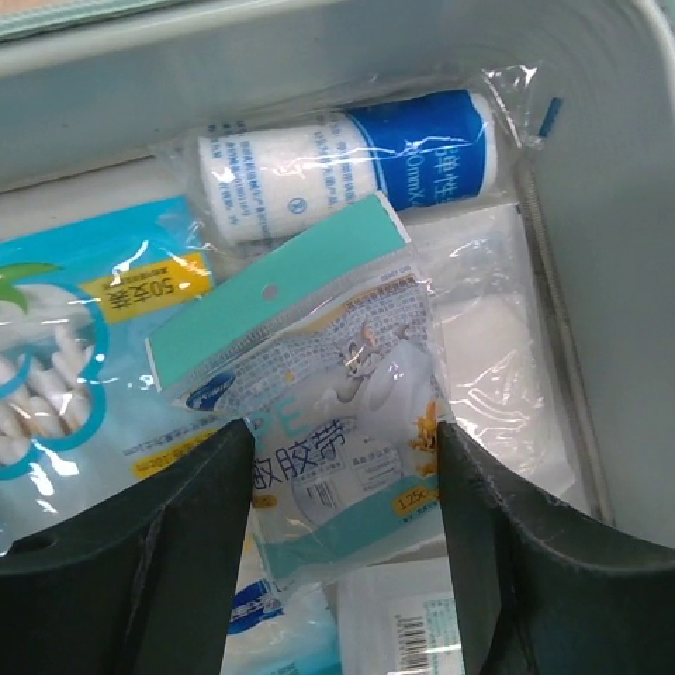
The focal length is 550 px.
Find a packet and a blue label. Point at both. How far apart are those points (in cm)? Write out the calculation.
Packet: pixel (311, 345), depth ≈ 13.6 cm
Blue label: pixel (429, 139), depth ≈ 15.0 cm
Difference in the image plane ≈ 6.4 cm
Depth difference = 15.0 − 13.6 = 1.4 cm
Total distance = √(difference in the image plane² + depth difference²) = √(6.4² + 1.4²) = 6.6 cm
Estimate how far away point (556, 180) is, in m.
0.174
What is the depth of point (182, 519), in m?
0.087
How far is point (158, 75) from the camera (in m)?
0.111
